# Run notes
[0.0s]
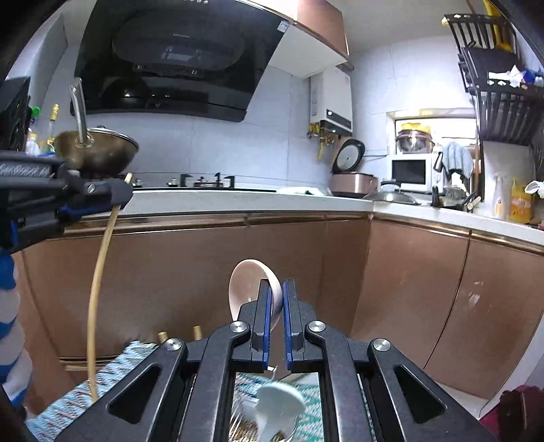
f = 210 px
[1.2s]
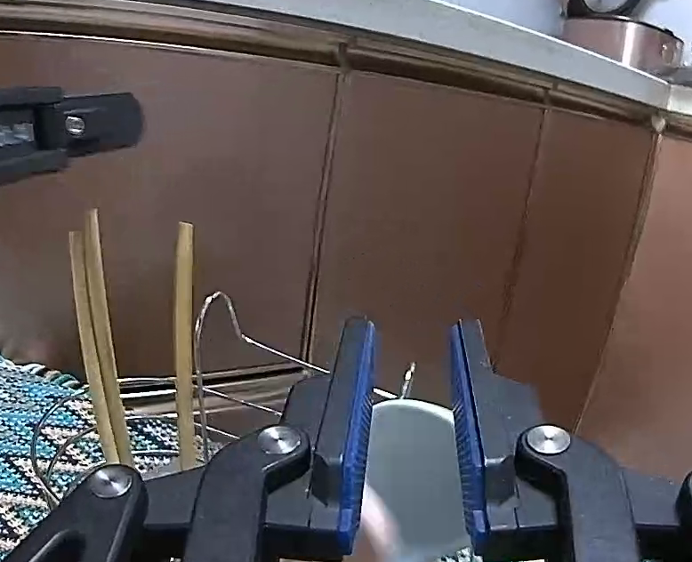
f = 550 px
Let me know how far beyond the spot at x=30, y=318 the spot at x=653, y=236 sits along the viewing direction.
That's about 15.5 inches.

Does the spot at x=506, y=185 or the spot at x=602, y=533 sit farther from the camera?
The spot at x=506, y=185 lies farther out.

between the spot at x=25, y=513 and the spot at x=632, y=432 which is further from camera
The spot at x=632, y=432, I'd say.

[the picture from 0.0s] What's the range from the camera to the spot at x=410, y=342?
Close to 26.8 inches.

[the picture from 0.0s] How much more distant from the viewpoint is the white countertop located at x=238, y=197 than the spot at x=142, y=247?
4.1 inches, approximately.

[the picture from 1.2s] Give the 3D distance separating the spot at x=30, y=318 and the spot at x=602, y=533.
Estimated: 17.9 inches.

